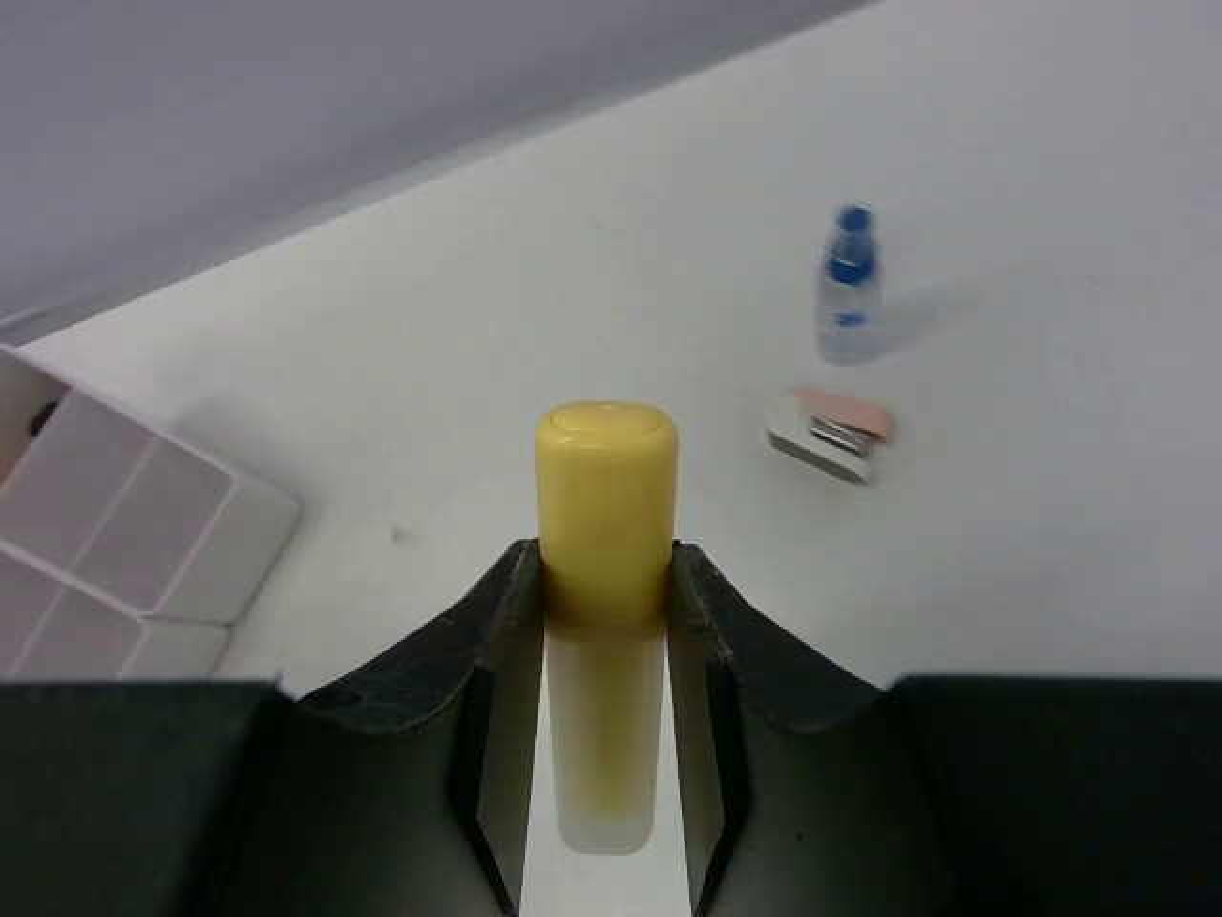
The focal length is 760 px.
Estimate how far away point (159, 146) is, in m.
0.504
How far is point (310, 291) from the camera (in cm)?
55.5
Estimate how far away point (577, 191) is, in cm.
52.0
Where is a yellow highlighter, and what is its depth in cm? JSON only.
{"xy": [604, 453], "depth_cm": 11.9}
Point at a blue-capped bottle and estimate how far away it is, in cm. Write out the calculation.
Location: (850, 277)
Opposite edges: (818, 284), (881, 284)
Span in the image = 881 - 818 = 63 px
Physical span ~ 3.1 cm
Depth = focal length * physical span / span in the image = 760 * 3.1 / 63 = 37.4 cm
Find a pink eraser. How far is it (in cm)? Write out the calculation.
Location: (871, 419)
Opposite edges: (793, 391), (893, 427)
Span in the image = sqrt((893 - 793)**2 + (427 - 391)**2) = 106 px
Physical span ~ 5.7 cm
Depth = focal length * physical span / span in the image = 760 * 5.7 / 106 = 40.9 cm
